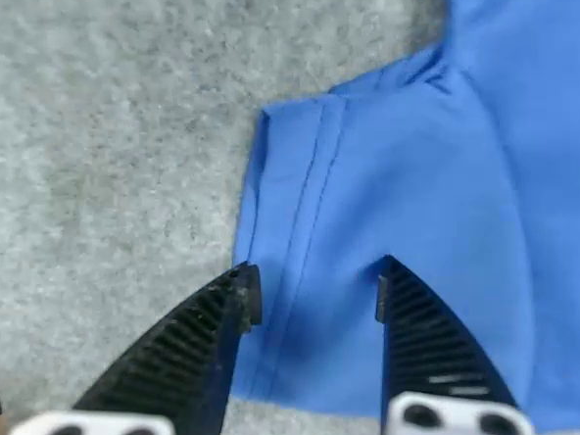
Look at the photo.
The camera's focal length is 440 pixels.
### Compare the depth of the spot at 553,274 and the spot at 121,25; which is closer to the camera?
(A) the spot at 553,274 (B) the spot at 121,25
(B) the spot at 121,25

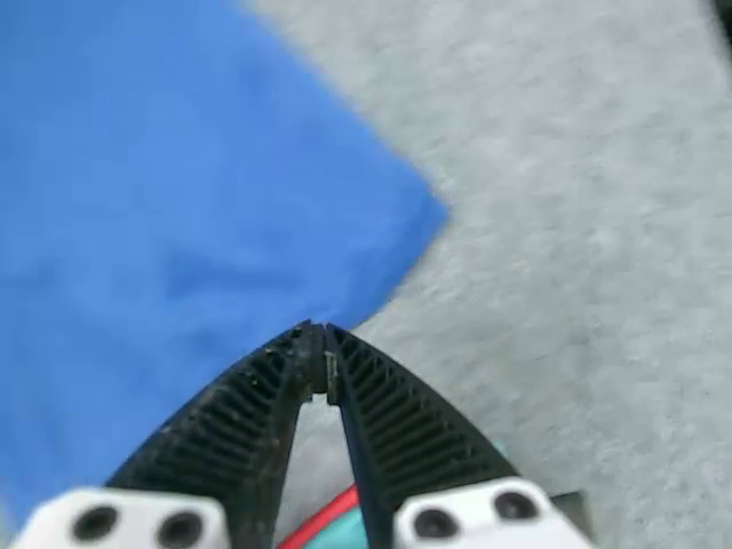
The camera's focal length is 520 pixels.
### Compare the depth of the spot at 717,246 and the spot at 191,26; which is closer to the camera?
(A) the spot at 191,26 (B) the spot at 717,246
(A) the spot at 191,26

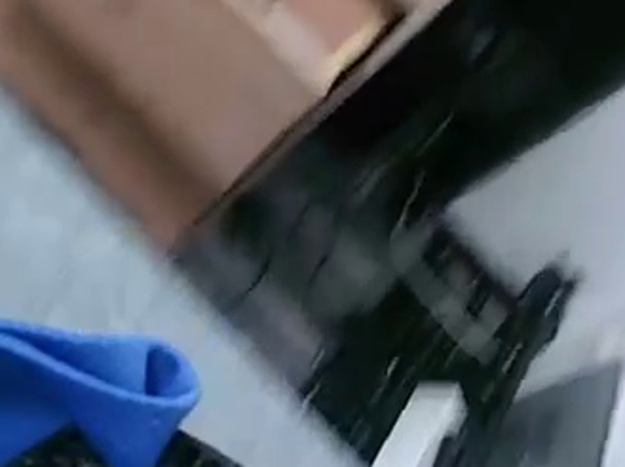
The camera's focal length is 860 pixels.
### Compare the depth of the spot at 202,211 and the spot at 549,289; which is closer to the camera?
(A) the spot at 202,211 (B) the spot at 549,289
(A) the spot at 202,211

